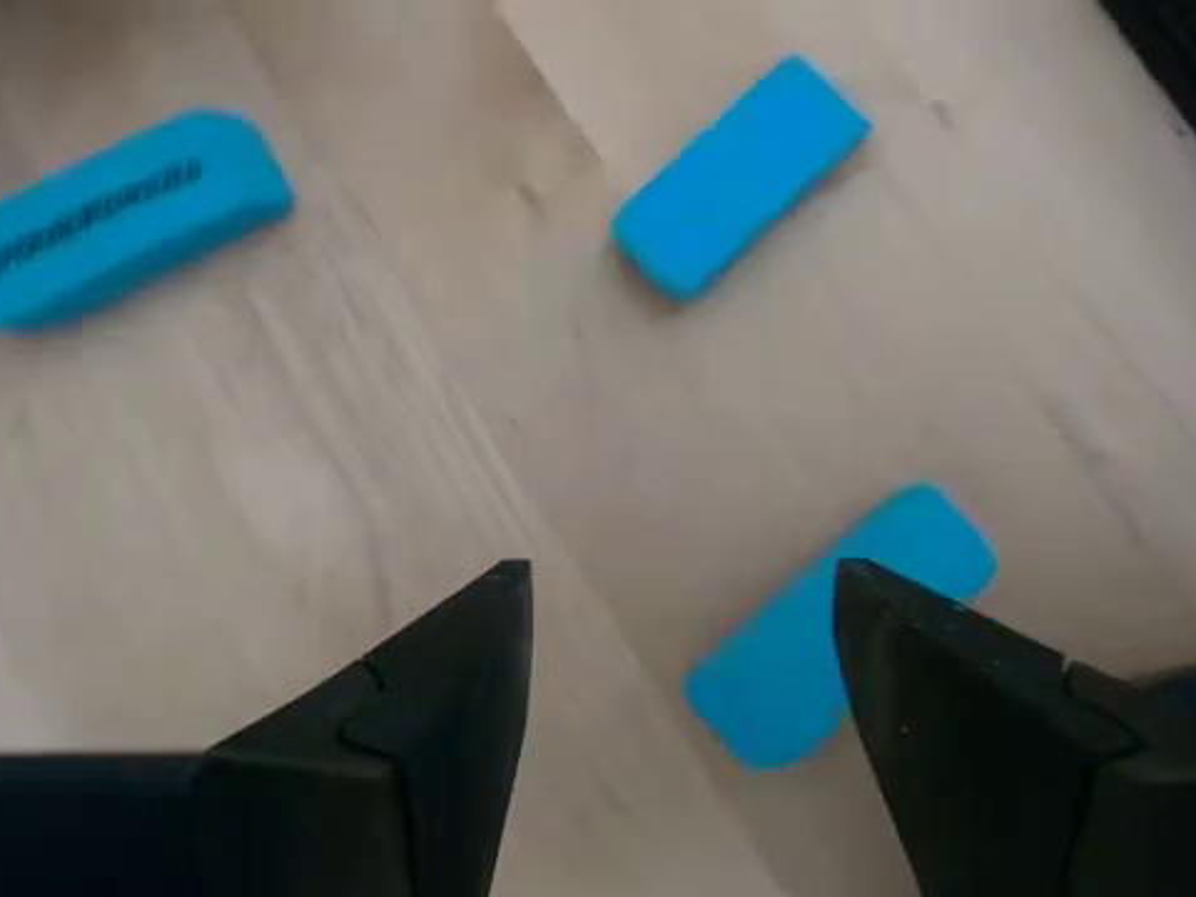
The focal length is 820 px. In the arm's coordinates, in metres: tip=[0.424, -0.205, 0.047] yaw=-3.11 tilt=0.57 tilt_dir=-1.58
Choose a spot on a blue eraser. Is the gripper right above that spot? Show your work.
Blue eraser: pixel (66, 245)
Where the gripper would land: (656, 601)
Error right in the image ≈ -0.107 m
Error up in the image ≈ 0.062 m
Image right, in the arm's axes = (cos(yaw), sin(yaw)) = (cos(-3.11), sin(-3.11)) = (-1.000, -0.032)
Image up, in the arm's axes = (-sin(yaw), cos(yaw)) = (0.032, -1.000)
Move = error right × image right + error up × image up = -0.107 × (-1.000, -0.032) + 0.062 × (0.032, -1.000) = (0.109, -0.059) m
Target = tip + move = (0.424, -0.205) + (0.109, -0.059) = (0.533, -0.264) m
Distance to move = √(0.109² + (-0.059)²) = 0.124 m
Lined up (within 0.02 m)? 0.124 ≥ 0.02, so no
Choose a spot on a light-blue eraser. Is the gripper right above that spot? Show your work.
Light-blue eraser: pixel (791, 128)
Where the gripper would land: (656, 601)
Error right in the image ≈ 0.027 m
Error up in the image ≈ 0.089 m
Image right, in the arm's axes = (cos(yaw), sin(yaw)) = (cos(-3.11), sin(-3.11)) = (-1.000, -0.032)
Image up, in the arm's axes = (-sin(yaw), cos(yaw)) = (0.032, -1.000)
Move = error right × image right + error up × image up = 0.027 × (-1.000, -0.032) + 0.089 × (0.032, -1.000) = (-0.024, -0.090) m
Target = tip + move = (0.424, -0.205) + (-0.024, -0.090) = (0.400, -0.295) m
Distance to move = √((-0.024)² + (-0.090)²) = 0.093 m
Lined up (within 0.02 m)? 0.093 ≥ 0.02, so no
